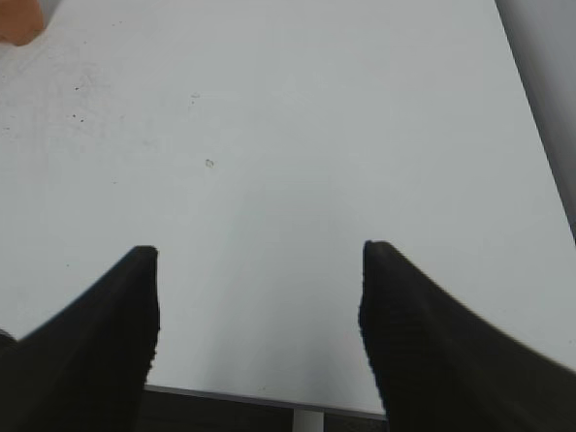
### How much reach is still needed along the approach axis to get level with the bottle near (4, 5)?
About 14.8 inches.

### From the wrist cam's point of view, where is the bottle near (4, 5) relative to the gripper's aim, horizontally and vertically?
9.1 inches to the left and 1.5 inches up.

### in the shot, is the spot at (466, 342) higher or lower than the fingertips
Lower.

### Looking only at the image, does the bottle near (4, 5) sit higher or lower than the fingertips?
Higher.

